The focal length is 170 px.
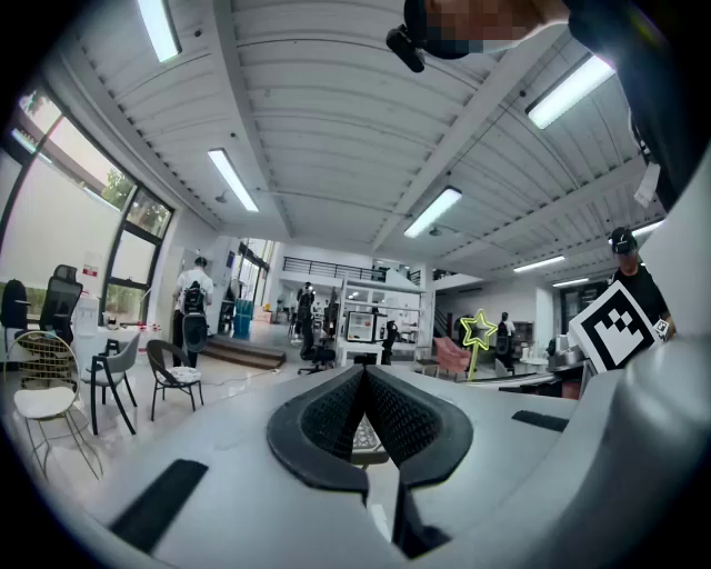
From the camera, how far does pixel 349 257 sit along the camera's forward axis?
573.0 cm

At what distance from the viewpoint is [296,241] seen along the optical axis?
3.740 meters

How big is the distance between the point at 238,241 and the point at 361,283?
13.226ft

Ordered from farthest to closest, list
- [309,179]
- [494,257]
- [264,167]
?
[494,257]
[309,179]
[264,167]

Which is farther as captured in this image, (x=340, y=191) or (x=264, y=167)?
(x=340, y=191)

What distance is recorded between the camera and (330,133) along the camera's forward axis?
1.348 meters

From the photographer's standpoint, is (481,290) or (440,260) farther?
(481,290)

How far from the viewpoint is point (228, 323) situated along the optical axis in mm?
3860

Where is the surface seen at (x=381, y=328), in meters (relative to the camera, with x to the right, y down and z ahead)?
(0.374, 0.743, 2.717)

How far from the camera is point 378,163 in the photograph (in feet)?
5.614

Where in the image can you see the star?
(479, 329)

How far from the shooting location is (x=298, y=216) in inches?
118.28

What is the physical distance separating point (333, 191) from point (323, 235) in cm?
155.9

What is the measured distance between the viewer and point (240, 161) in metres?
1.613

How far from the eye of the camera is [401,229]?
317.4 centimetres

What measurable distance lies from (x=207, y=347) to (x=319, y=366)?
2.232 meters

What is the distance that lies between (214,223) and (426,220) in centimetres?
436.4

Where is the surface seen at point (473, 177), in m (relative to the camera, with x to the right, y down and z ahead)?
(1.390, -1.292, 1.602)
